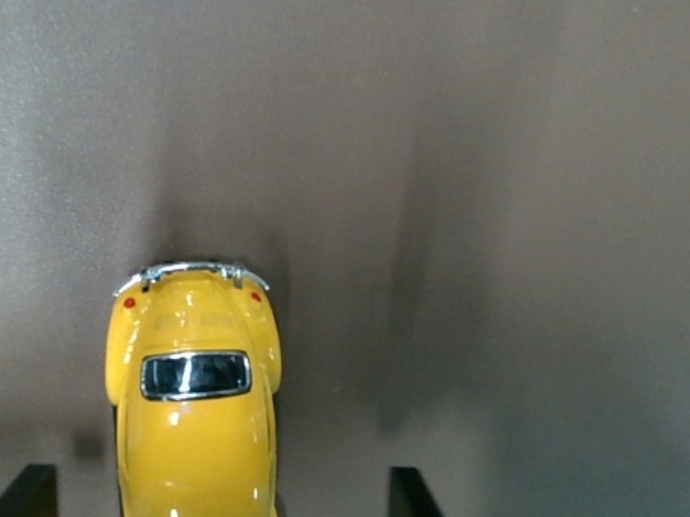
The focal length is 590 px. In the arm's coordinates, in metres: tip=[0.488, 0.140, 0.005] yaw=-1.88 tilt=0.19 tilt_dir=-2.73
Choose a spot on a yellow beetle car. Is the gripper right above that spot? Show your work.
Yellow beetle car: pixel (198, 453)
Going straight down, the gripper lands at: (224, 483)
Error right in the image ≈ -0.007 m
Error up in the image ≈ 0.024 m
Image right, in the arm's axes = (cos(yaw), sin(yaw)) = (cos(-1.88), sin(-1.88)) = (-0.304, -0.953)
Image up, in the arm's axes = (-sin(yaw), cos(yaw)) = (0.953, -0.304)
Move = error right × image right + error up × image up = -0.007 × (-0.304, -0.953) + 0.024 × (0.953, -0.304) = (0.025, -0.001) m
New position = tip + move = (0.488, 0.140) + (0.025, -0.001) = (0.513, 0.139) m
Distance to move = √(0.025² + (-0.001)²) = 0.025 m
Lined up (within 0.02 m)? 0.025 ≥ 0.02, so no
